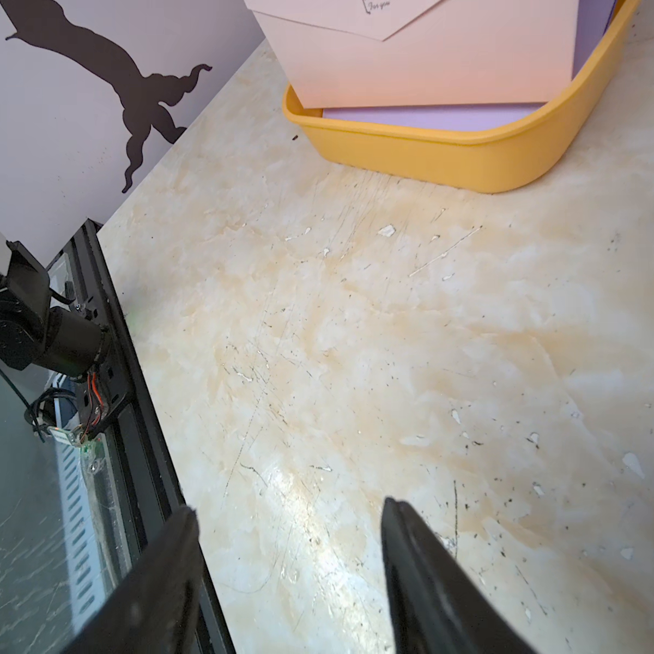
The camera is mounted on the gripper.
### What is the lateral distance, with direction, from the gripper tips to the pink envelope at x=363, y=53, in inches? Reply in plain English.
To be in line with the pink envelope at x=363, y=53, the fingertips should slide 2.1 in right.

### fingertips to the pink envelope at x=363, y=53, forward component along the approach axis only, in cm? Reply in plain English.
Projected onto the approach axis, the distance from the fingertips to the pink envelope at x=363, y=53 comes to 27.1 cm.

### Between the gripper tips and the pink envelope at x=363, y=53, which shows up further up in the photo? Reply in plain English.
In the photo, the pink envelope at x=363, y=53 appears further up.

